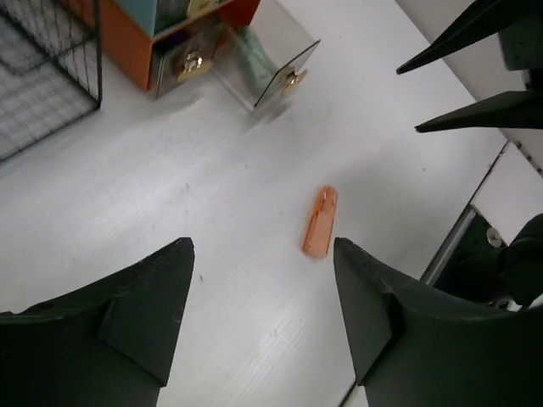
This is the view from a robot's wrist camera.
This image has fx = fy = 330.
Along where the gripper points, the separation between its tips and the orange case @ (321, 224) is 13.1 centimeters.
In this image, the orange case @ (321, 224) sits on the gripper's right.
